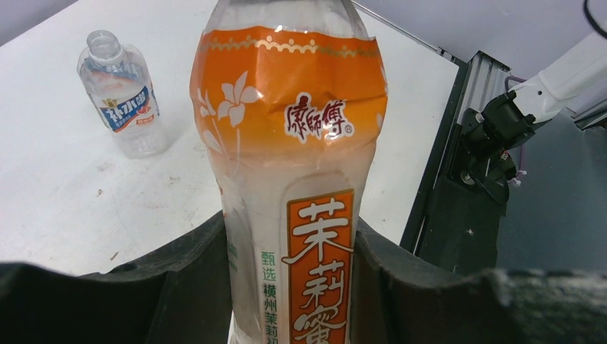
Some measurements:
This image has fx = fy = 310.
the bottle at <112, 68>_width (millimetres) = 65
